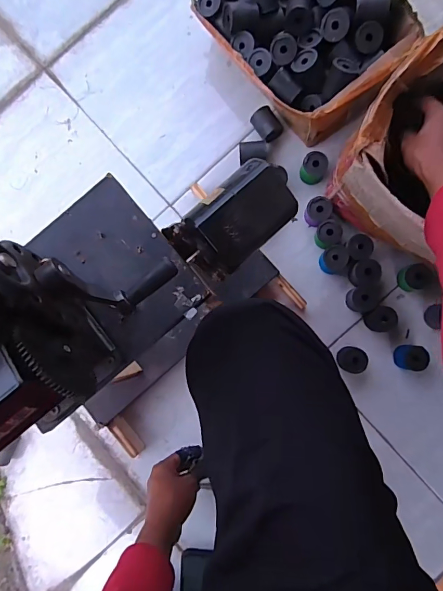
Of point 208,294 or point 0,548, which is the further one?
point 0,548

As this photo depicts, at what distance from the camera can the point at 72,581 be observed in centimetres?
71.7

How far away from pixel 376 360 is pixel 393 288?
0.437 ft

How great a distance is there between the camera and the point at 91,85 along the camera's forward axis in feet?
2.65

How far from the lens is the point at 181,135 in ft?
2.54

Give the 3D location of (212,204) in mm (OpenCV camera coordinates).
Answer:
(-8, -79, 344)

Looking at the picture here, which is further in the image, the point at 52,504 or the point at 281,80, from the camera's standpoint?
the point at 52,504

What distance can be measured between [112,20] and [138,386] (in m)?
0.73

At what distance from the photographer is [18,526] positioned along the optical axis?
743mm

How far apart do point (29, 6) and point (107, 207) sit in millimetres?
775

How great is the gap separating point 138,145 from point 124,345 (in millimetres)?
558

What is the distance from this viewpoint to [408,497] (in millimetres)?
667

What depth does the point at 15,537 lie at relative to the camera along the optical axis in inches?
29.18

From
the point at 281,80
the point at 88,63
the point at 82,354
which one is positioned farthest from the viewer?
the point at 88,63

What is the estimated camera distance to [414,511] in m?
0.66

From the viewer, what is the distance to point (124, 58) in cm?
79.7

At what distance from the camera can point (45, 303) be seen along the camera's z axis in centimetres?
24.4

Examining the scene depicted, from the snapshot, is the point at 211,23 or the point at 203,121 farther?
the point at 203,121

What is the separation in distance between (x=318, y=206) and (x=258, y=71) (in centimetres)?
25.1

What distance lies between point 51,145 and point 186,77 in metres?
0.30

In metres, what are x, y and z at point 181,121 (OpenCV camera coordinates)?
(-0.079, -0.340, 0.778)

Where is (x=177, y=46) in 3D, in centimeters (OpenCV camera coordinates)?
(-8.8, -49.3, 78.6)

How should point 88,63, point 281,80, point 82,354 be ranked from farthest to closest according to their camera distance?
point 88,63 → point 281,80 → point 82,354
